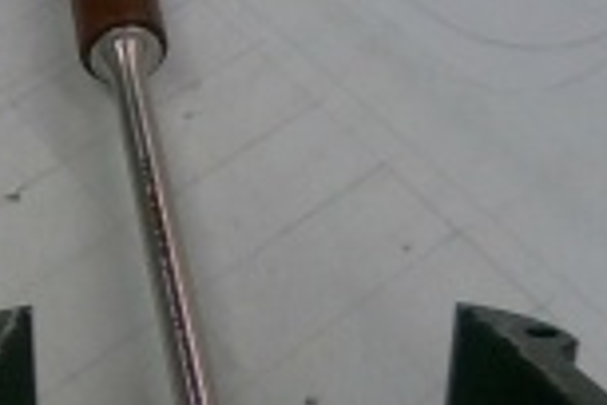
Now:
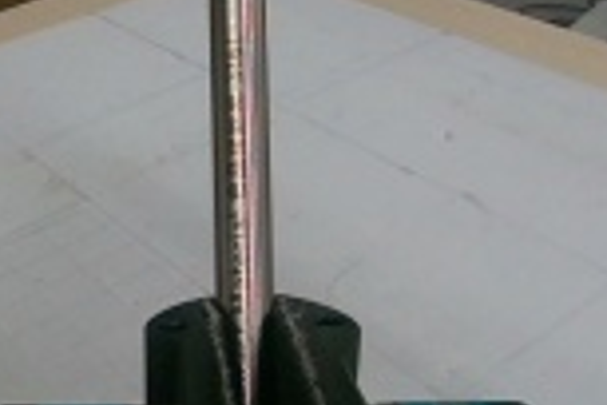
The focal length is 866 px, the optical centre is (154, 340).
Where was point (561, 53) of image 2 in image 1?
out of view
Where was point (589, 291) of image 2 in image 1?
out of view
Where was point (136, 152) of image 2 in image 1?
out of view
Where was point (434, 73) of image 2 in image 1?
out of view
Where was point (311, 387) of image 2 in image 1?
on the gripper
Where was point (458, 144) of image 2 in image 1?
out of view
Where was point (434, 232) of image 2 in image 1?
out of view
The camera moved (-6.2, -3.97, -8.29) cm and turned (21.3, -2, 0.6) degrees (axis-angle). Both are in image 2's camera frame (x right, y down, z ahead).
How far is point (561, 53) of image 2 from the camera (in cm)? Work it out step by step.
Same point in image 1: out of view, so can't triangulate
Depth ≈ 48.2 cm
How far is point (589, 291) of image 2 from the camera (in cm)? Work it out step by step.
Same point in image 1: out of view, so can't triangulate
Depth ≈ 33.2 cm
